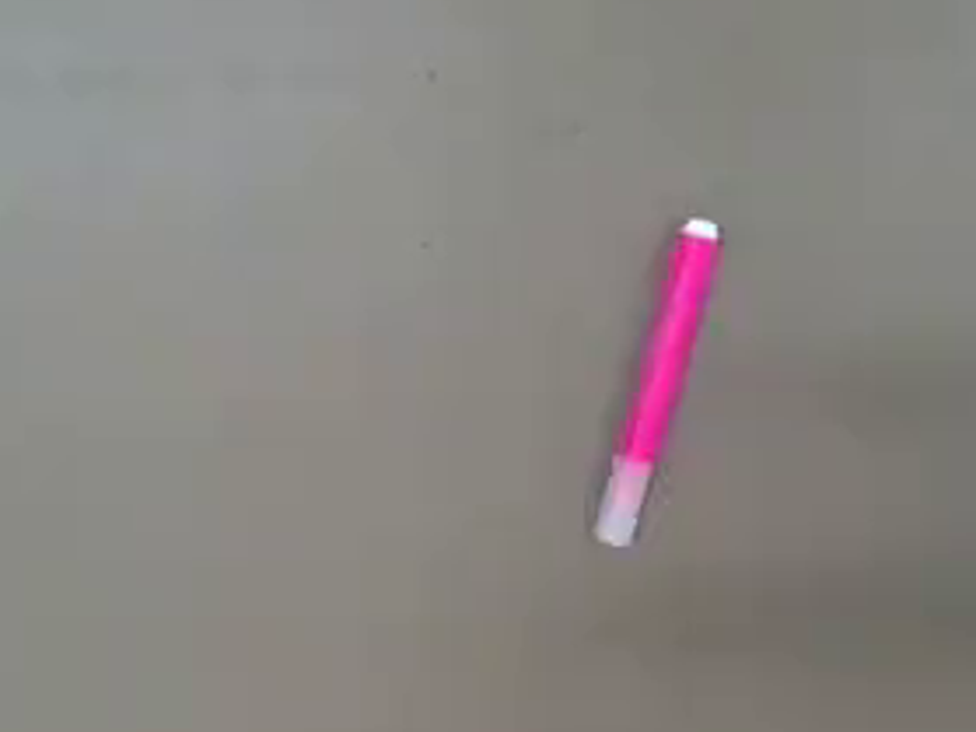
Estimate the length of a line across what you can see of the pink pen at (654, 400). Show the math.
Real size ~ 13.1 cm
Edges: (614, 543), (705, 223)
Size in pixels = sqrt((705 - 614)**2 + (543 - 223)**2) = 333 px
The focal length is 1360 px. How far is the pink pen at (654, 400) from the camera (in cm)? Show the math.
Distance = focal length * real size / size in pixels = 1360 * 13.1 / 333 = 53.5 cm
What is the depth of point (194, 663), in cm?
58.1
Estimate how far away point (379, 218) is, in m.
0.537
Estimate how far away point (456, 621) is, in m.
0.572
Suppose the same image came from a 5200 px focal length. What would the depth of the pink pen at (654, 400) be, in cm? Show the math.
Distance = focal length * real size / size in pixels = 5200 * 13.1 / 333 = 204.6 cm
